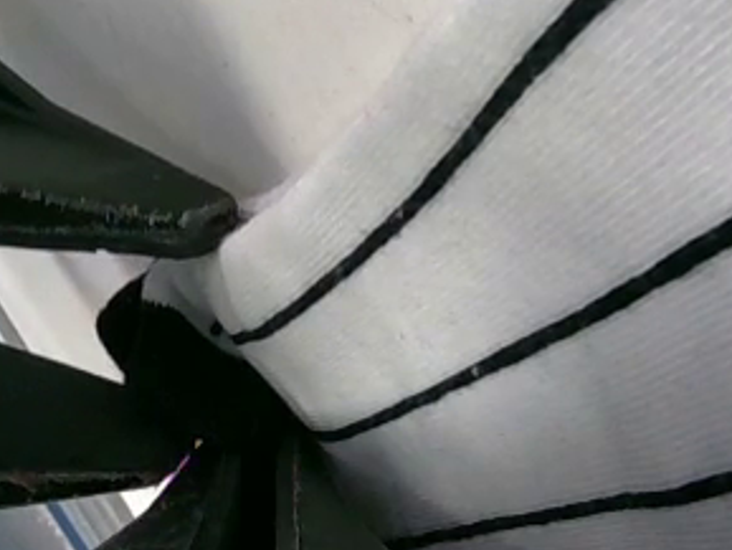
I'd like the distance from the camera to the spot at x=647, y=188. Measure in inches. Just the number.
2.9

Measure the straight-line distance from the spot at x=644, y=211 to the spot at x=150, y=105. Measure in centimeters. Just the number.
8.3

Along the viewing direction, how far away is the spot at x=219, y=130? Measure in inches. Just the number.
5.0

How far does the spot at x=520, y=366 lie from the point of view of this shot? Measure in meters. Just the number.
0.092

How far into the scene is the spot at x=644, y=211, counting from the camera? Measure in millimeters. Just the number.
74

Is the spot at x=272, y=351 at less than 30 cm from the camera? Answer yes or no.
yes

